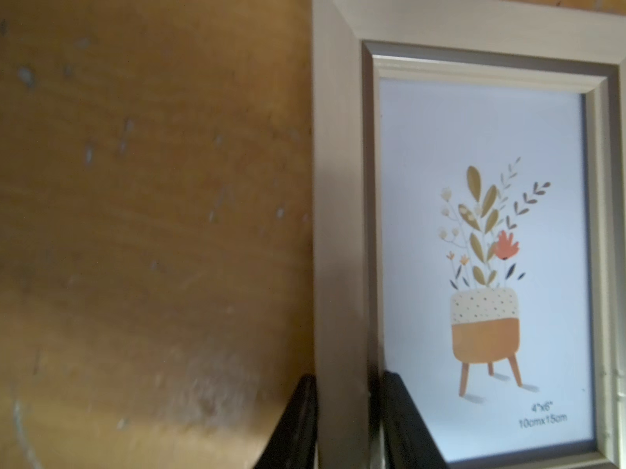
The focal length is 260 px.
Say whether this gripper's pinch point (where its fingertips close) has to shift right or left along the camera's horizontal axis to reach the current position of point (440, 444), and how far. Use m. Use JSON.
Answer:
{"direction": "right", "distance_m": 0.039}

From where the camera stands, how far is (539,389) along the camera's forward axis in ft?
0.318

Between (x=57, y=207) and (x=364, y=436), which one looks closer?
(x=364, y=436)

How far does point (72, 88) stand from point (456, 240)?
15.4 centimetres

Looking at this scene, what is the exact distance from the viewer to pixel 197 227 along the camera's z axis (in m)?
0.107

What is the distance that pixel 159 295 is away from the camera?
0.349ft

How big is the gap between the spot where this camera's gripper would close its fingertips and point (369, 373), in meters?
0.013

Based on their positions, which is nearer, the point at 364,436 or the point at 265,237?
the point at 364,436

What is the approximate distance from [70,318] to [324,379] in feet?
0.311

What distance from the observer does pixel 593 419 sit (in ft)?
0.317

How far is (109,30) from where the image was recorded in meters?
0.107

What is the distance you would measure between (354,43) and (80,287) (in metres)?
0.130

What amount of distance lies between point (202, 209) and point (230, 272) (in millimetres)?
25

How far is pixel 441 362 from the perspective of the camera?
0.097 meters

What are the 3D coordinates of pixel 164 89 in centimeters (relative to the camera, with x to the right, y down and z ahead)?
(-5.6, -5.2, 10.7)

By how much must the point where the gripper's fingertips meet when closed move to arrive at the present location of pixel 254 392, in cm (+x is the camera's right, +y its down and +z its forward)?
(-3.3, 0.8, 1.1)

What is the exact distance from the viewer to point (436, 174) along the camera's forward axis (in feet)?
0.323

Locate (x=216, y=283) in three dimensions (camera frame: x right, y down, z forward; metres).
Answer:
(-0.037, 0.018, 0.106)

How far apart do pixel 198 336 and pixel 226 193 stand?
0.053 meters

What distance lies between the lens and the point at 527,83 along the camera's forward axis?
0.098m

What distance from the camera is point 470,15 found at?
0.305 feet

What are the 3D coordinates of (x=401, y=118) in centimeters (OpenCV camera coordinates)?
(3.5, -4.2, 9.8)

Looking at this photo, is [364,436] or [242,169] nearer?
[364,436]

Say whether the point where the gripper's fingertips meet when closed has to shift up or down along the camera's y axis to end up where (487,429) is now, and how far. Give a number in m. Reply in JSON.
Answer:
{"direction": "down", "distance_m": 0.022}

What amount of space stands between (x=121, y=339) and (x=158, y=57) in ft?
0.331
